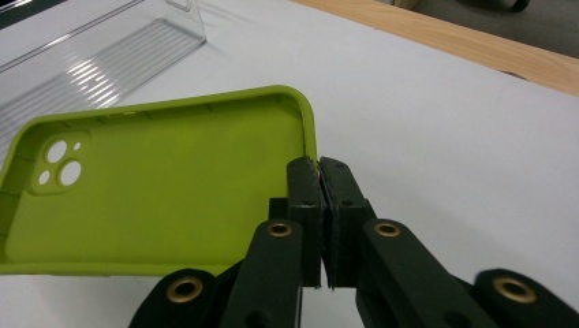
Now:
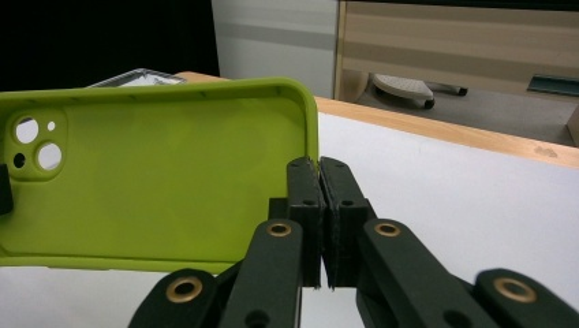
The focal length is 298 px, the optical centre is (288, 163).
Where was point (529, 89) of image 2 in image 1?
out of view
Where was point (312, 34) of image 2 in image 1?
out of view
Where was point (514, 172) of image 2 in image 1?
out of view
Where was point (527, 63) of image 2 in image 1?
out of view
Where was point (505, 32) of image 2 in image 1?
out of view
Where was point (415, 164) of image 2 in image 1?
[489, 119]
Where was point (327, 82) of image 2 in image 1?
out of view
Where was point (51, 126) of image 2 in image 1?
moved
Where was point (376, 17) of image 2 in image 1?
out of view
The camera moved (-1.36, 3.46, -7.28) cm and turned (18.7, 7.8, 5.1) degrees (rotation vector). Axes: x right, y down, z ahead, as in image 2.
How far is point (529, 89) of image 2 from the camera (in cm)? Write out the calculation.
Same point in image 1: out of view, so can't triangulate
Depth by eye ≈ 115.8 cm
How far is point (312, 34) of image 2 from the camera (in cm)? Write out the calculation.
Same point in image 1: out of view, so can't triangulate
Depth by eye ≈ 143.9 cm
